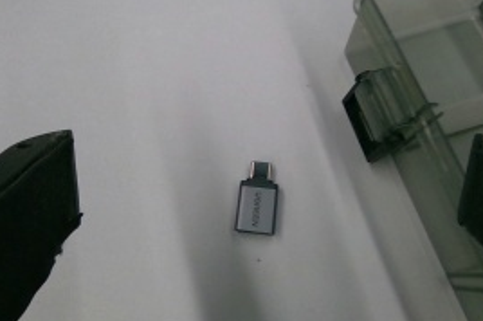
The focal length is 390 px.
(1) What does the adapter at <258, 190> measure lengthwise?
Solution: I'd say 2.6 centimetres.
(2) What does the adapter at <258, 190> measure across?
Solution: About 1.3 centimetres across.
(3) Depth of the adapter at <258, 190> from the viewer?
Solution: I'd say 14.5 centimetres.
